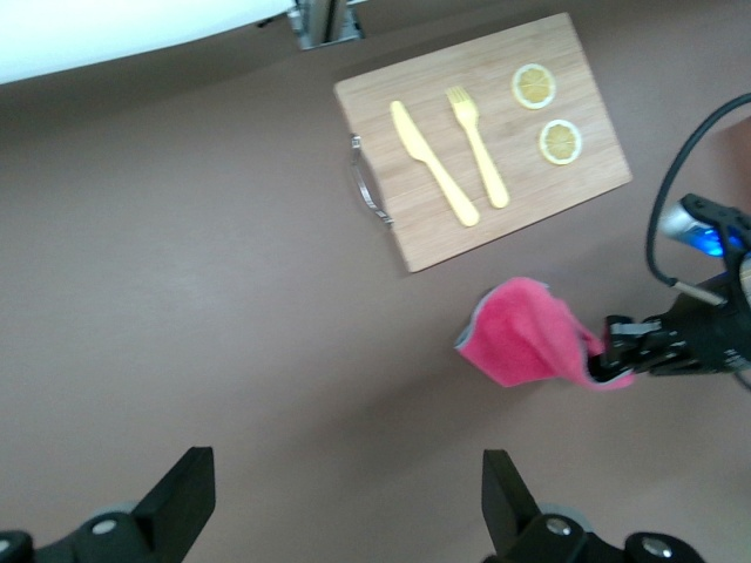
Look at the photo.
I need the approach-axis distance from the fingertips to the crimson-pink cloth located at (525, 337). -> Roughly 35 cm
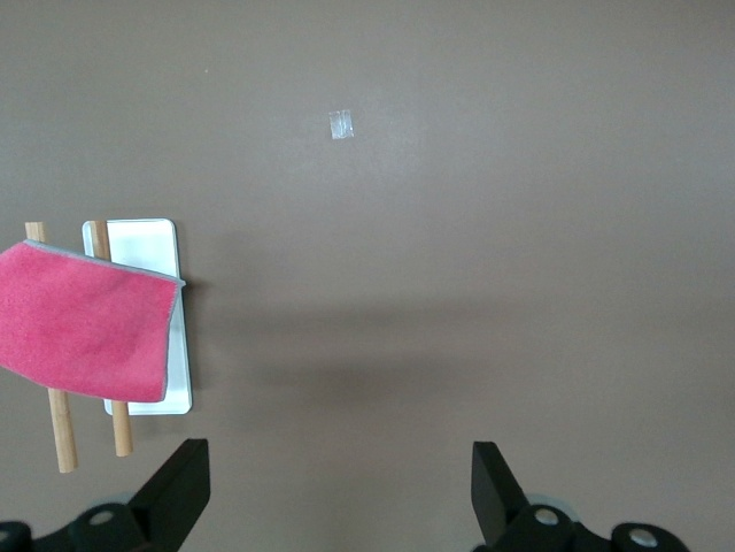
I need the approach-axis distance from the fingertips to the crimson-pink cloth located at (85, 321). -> Roughly 24 cm
